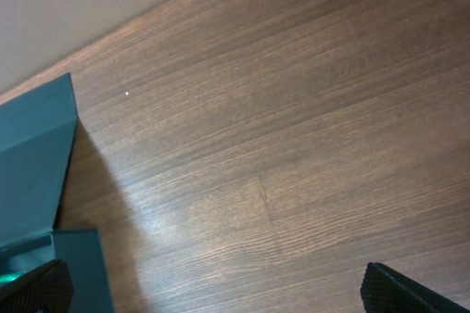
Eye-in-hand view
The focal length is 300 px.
Query: I need to line up with the lid located at (3, 214). How far sideways?
(A) left 27.4cm
(B) right 27.4cm
Result: (A) left 27.4cm
Query: What's the distance to the lid located at (3, 214) from the camera position?
(A) 23.0cm
(B) 37.9cm
Result: (B) 37.9cm
